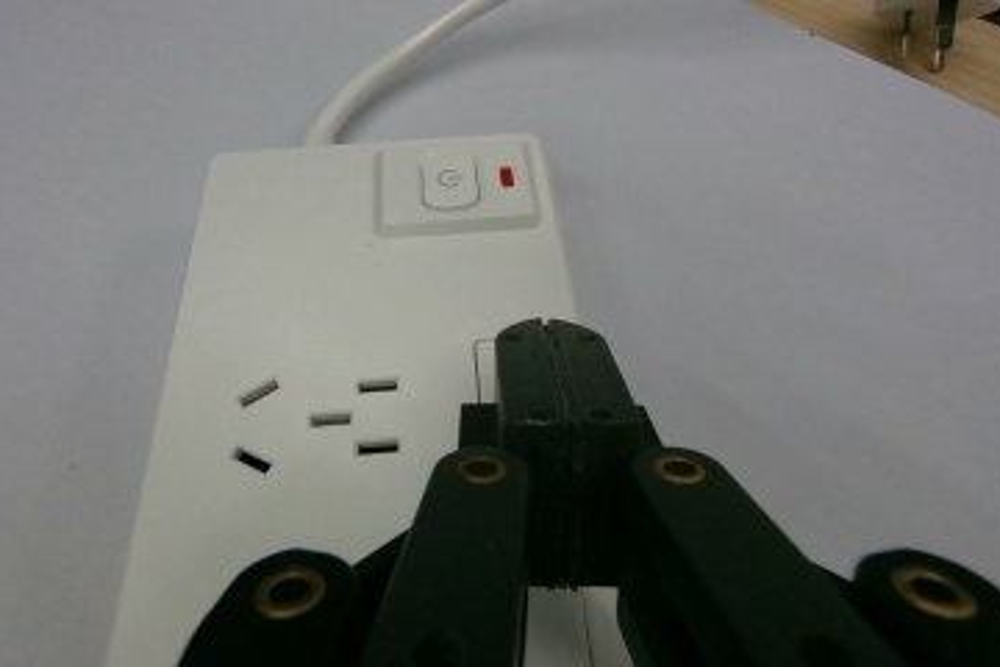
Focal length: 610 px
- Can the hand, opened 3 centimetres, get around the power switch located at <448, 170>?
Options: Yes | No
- Yes
